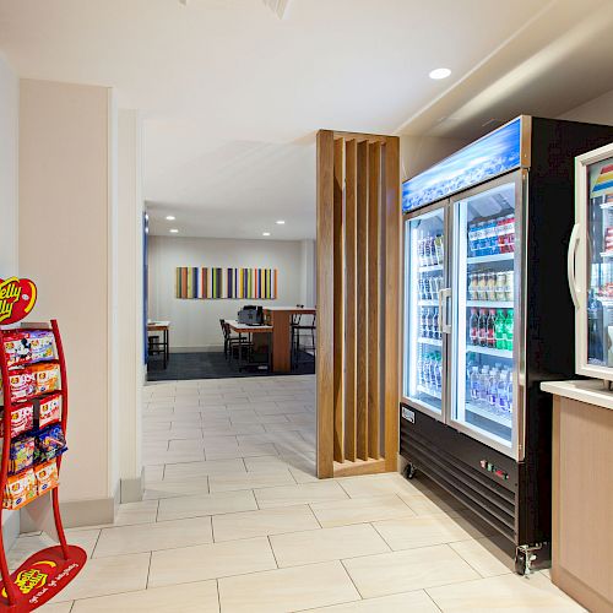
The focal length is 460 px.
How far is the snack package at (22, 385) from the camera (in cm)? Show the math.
Opposite edges: (21, 369), (21, 401)
True size ≈ 14.6 cm
Size in the image = 401 − 369 = 32 px
Distance from the camera = focal length × true size / size in the image = 460 × 14.6 / 32 = 209.9 cm
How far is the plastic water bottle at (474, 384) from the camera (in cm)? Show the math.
Opposite edges: (474, 366), (473, 399)
True size ≈ 21.2 cm
Size in the image = √((474 − 473)² + (399 − 366)²) = 33 px
Distance from the camera = focal length × true size / size in the image = 460 × 21.2 / 33 = 295.5 cm
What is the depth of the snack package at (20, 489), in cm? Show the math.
Opposite edges: (32, 467), (4, 508)
True size ≈ 22.8 cm
Size in the image = √((32 − 4)² + (508 − 467)²) = 50 px
Distance from the camera = focal length × true size / size in the image = 460 × 22.8 / 50 = 209.8 cm
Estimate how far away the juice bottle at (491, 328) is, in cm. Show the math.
Opposite edges: (491, 309), (491, 347)
True size ≈ 22.4 cm
Size in the image = 347 − 309 = 38 px
Distance from the camera = focal length × true size / size in the image = 460 × 22.4 / 38 = 271.2 cm
